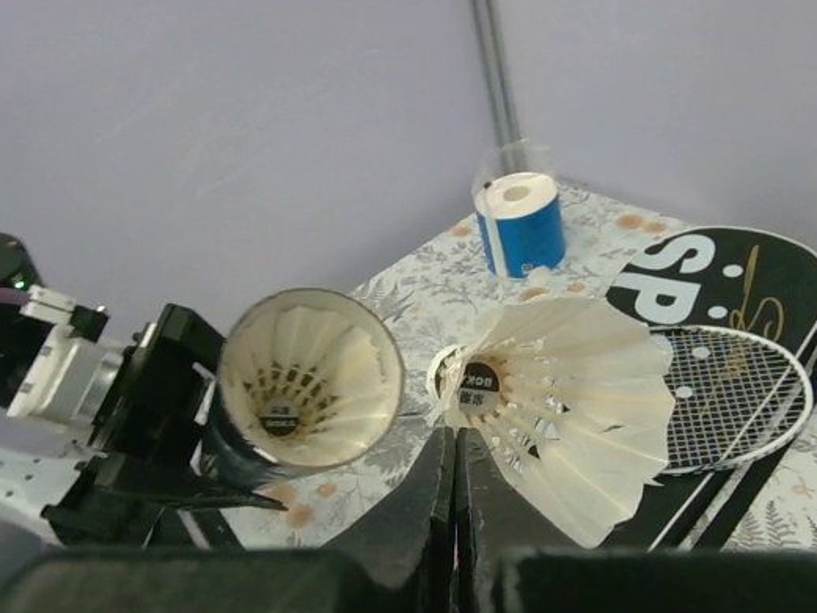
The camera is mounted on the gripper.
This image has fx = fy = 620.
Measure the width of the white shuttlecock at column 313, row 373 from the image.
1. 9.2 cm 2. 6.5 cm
2
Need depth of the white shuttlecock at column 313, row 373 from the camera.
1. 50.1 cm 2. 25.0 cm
2
